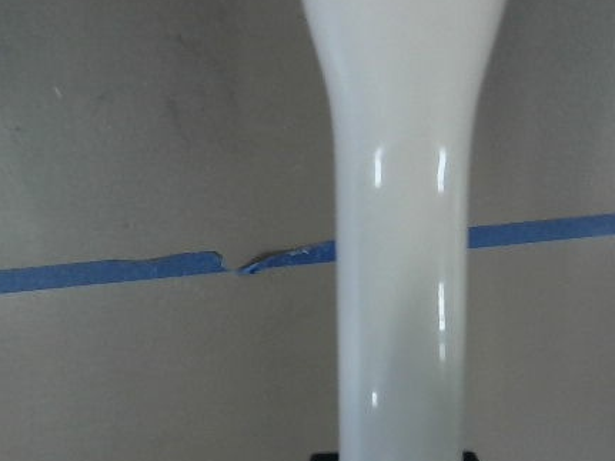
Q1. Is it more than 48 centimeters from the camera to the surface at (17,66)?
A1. nope

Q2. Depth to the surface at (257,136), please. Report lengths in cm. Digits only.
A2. 22.8

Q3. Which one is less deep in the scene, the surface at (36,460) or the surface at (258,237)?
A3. surface at (258,237)

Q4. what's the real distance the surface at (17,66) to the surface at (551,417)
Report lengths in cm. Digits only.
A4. 26.9

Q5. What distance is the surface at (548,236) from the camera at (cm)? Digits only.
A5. 25.7

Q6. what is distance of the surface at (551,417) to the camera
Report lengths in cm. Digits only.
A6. 30.9

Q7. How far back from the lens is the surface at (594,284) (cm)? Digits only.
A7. 27.1

